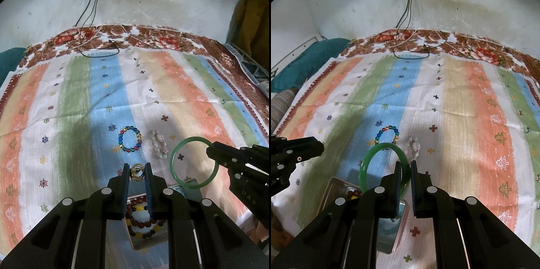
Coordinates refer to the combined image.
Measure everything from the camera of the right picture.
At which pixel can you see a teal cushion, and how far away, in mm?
[311,60], 550 mm

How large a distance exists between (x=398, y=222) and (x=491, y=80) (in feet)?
1.929

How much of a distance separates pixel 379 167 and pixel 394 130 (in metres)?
0.099

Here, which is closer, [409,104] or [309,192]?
[309,192]

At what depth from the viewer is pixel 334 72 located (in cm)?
57.3

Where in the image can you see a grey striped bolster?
(273, 112)

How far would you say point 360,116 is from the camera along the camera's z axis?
0.356 m

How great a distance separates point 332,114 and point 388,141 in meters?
0.235

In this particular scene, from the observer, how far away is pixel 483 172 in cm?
23.2

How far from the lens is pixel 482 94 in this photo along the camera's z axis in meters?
0.364

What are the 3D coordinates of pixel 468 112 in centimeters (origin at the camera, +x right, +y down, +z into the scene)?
(17.5, -6.1, 32.1)

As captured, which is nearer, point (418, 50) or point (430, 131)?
point (430, 131)

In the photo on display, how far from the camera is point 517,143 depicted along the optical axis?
0.836ft

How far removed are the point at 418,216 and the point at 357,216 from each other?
0.036 meters

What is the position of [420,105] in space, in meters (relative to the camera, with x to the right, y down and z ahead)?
(0.041, -0.081, 0.350)

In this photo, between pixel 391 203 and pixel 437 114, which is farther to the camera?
pixel 437 114

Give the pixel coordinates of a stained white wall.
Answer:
(470, 18)

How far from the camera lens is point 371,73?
492 millimetres

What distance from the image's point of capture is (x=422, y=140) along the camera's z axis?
0.290m

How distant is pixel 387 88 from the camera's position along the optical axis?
0.416 metres
